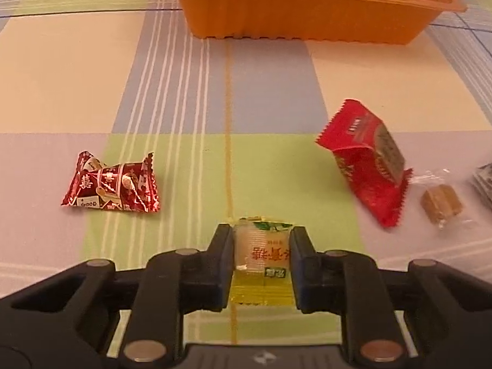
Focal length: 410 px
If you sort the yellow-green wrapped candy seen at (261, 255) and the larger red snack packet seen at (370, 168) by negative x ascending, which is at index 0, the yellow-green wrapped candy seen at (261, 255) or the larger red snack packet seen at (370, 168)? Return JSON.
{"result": "the larger red snack packet"}

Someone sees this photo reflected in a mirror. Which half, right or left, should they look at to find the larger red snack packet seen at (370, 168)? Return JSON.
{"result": "left"}

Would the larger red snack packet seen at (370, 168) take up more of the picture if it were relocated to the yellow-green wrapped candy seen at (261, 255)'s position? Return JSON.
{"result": "yes"}

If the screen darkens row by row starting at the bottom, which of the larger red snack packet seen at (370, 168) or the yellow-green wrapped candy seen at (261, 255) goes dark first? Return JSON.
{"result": "the yellow-green wrapped candy"}

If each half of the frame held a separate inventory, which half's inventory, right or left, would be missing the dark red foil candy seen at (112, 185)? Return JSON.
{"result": "right"}

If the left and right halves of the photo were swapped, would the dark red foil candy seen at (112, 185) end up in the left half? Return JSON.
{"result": "no"}

